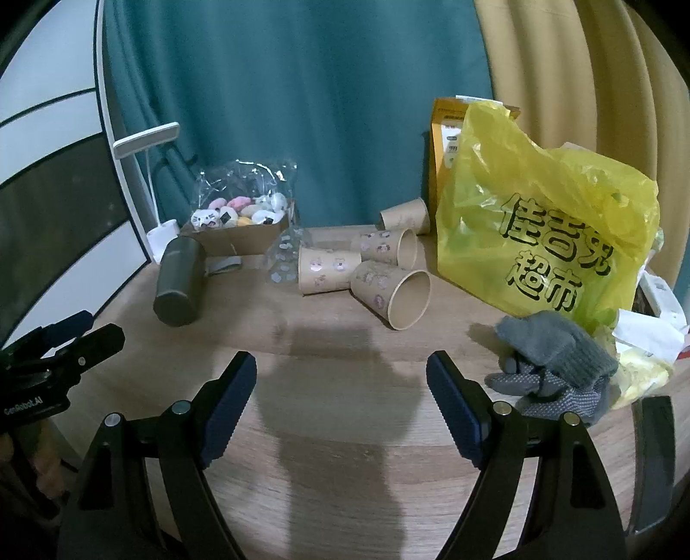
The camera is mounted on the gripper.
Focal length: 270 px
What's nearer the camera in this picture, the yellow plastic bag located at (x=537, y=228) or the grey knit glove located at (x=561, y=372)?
grey knit glove

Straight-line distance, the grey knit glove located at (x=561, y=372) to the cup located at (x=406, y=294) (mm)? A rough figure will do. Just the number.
210

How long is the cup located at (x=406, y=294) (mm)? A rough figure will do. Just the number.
100

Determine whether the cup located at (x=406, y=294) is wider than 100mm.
No

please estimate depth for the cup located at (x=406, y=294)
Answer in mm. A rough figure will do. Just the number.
329

